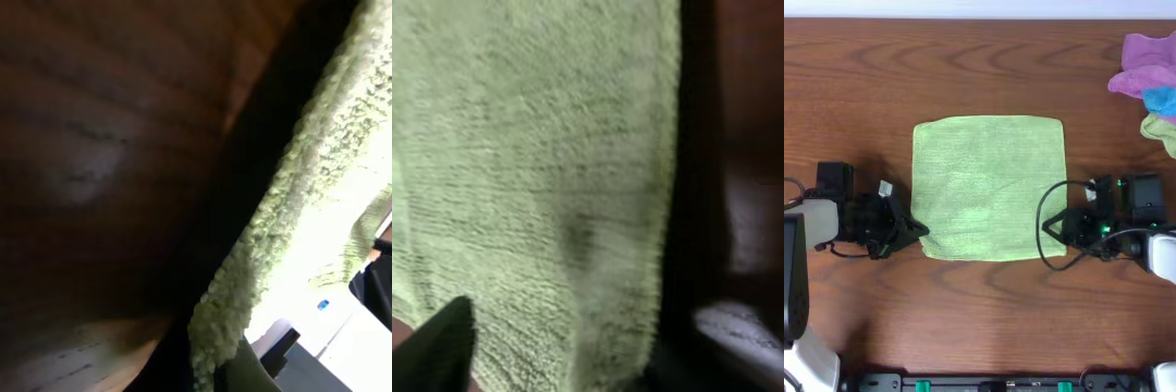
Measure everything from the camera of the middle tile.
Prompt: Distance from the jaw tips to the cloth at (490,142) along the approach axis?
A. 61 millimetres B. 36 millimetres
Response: B

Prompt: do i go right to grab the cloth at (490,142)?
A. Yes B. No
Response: B

